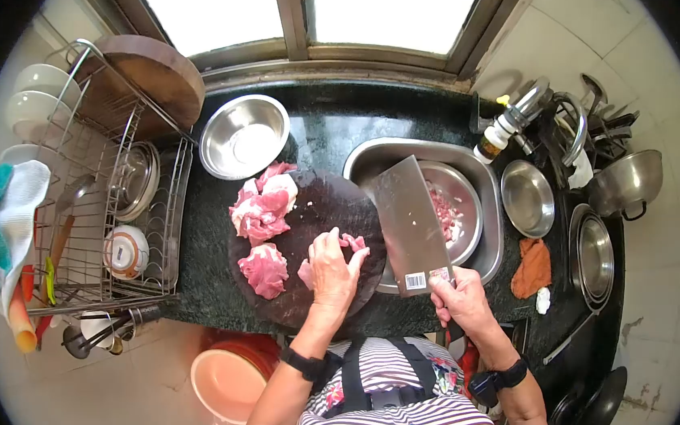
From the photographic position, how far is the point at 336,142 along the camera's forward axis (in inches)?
21.71

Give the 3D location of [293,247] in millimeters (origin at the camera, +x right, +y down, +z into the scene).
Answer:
(-88, 66, 464)

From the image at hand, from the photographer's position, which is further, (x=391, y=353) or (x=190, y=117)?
(x=190, y=117)

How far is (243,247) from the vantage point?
0.446 metres

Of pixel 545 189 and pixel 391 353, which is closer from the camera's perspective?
pixel 391 353

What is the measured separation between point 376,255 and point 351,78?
1.293ft

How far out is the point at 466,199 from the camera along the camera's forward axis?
704mm

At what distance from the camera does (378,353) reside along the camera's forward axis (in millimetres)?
357

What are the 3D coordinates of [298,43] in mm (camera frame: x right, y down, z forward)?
(-88, -359, 431)

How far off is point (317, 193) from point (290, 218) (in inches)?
2.82

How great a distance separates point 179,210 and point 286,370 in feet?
1.377

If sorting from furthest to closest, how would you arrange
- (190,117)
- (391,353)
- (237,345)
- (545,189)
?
1. (237,345)
2. (545,189)
3. (190,117)
4. (391,353)

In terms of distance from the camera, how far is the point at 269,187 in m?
0.455

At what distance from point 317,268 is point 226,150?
368 mm

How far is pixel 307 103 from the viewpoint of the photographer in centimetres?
56.1

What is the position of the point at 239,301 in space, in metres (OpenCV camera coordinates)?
(-0.212, 0.183, 0.470)

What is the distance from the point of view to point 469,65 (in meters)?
0.459

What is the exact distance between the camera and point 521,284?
0.470 m

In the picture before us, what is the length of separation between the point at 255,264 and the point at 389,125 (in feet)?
1.410

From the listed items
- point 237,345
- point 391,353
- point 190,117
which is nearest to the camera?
point 391,353

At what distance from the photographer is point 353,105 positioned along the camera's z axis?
1.830 ft

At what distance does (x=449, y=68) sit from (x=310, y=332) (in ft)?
1.997
